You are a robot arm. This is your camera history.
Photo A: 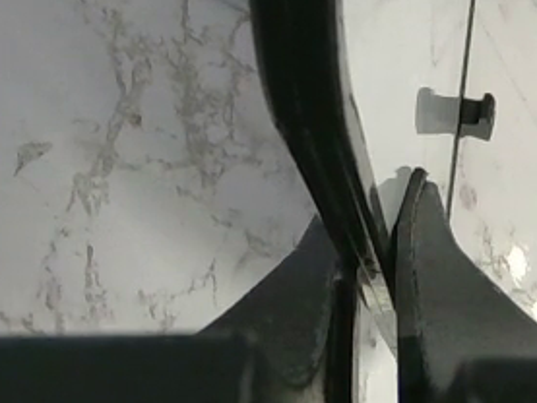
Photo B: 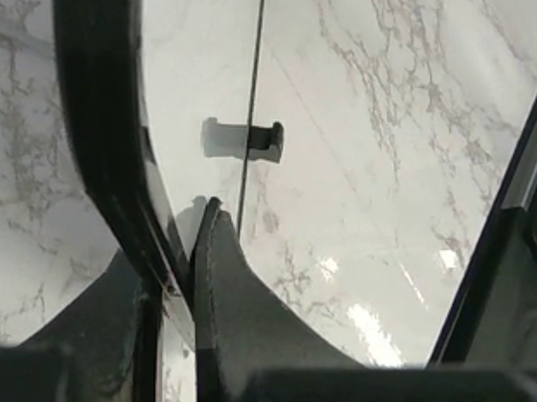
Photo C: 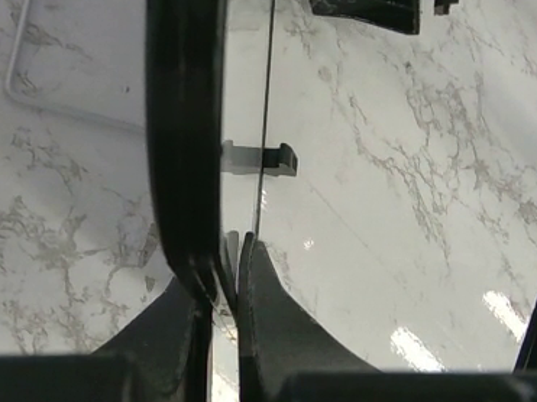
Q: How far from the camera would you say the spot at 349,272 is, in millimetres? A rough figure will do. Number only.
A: 397
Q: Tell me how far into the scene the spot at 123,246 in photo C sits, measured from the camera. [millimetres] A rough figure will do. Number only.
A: 308
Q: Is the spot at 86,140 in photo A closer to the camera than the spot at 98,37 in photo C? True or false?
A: true
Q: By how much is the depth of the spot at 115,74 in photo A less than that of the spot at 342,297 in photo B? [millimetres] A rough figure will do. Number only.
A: 155
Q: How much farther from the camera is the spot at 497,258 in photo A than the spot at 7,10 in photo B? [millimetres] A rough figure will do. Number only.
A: 104
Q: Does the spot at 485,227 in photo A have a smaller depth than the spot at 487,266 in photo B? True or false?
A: true
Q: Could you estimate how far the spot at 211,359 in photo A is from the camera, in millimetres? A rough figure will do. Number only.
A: 36
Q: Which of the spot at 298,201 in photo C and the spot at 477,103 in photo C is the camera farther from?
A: spot at 477,103 in photo C
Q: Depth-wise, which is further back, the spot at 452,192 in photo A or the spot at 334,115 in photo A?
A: spot at 452,192 in photo A
